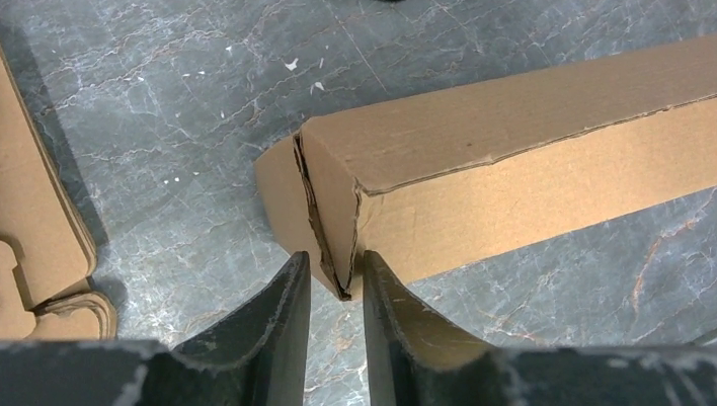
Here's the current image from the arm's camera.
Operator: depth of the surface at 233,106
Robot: 312mm.
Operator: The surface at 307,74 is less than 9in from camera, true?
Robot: Nope.
